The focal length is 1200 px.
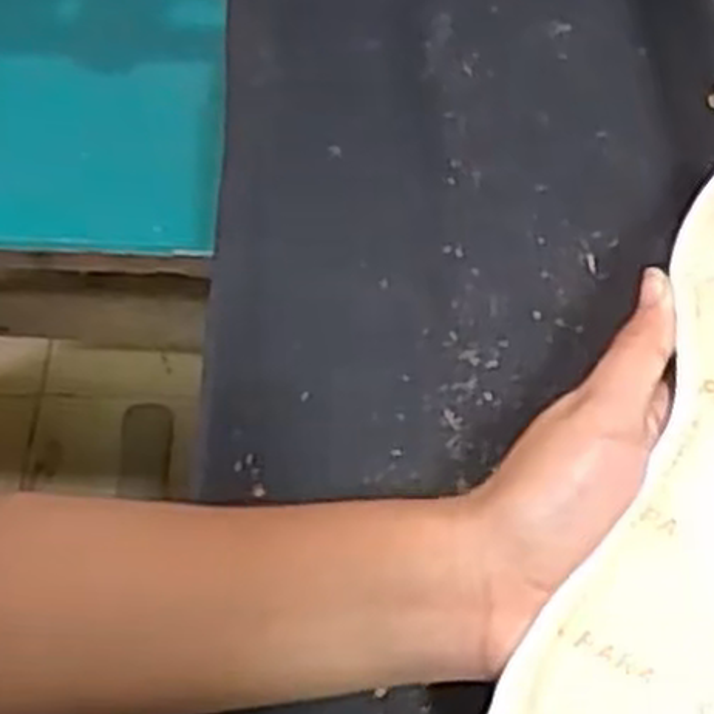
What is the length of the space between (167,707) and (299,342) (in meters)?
0.18

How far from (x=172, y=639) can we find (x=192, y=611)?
0.01 meters

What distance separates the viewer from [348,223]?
57.2 centimetres

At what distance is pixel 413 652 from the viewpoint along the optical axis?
13.91 inches

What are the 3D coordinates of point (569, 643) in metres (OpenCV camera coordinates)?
(0.058, 0.077, 0.331)

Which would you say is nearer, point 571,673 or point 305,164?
point 571,673

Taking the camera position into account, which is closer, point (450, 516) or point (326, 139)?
point (450, 516)

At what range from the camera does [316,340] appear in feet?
1.78

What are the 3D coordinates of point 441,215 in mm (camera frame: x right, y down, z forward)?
(40, -68, 574)

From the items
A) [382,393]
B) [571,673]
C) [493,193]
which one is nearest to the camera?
[571,673]

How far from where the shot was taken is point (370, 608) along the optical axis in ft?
1.15

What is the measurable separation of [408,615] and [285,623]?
0.04m

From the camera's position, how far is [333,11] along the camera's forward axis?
62.9cm

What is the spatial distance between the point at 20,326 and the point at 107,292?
93mm

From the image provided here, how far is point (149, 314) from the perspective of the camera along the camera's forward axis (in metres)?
1.28

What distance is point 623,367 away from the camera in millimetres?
349

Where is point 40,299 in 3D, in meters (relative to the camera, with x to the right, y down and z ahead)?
(-0.325, -0.062, 1.280)

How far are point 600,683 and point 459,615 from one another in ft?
0.14

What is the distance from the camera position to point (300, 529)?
37.8 centimetres

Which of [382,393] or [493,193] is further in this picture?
[493,193]

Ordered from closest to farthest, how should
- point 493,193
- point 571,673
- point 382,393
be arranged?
point 571,673
point 382,393
point 493,193

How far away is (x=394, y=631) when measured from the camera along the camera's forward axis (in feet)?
1.15

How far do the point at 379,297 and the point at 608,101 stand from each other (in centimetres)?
16.4
